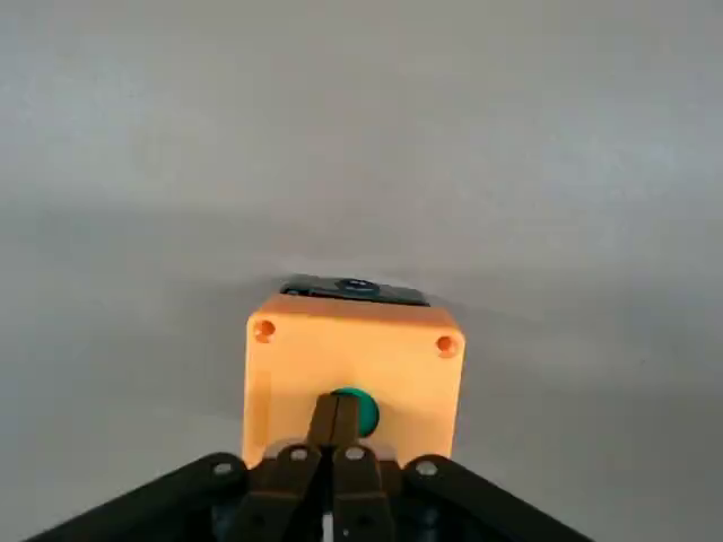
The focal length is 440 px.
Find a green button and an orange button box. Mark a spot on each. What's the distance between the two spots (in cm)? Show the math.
Green button: pixel (367, 412), depth: about 16.2 cm
Orange button box: pixel (351, 363), depth: about 16.1 cm
Difference in the image plane: about 1.9 cm
Depth difference = 16.2 - 16.1 = 0.1 cm
Distance = sqrt(difference in the image plane^2 + depth difference^2) = sqrt(1.9^2 + 0.1^2) = 1.9 cm
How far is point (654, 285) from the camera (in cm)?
23.0
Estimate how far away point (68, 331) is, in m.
0.23
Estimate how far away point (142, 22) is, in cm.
20.9
